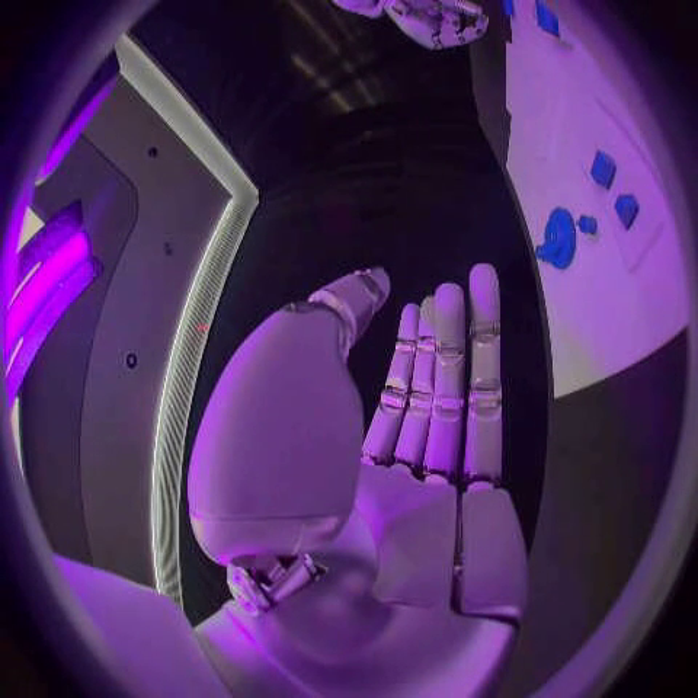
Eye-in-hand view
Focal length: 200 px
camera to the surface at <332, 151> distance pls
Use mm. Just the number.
1099
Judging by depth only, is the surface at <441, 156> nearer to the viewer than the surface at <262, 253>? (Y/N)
Y.
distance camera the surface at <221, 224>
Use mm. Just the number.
1303
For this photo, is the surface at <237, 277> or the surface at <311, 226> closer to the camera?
surface at <311, 226>
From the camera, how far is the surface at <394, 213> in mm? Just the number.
740
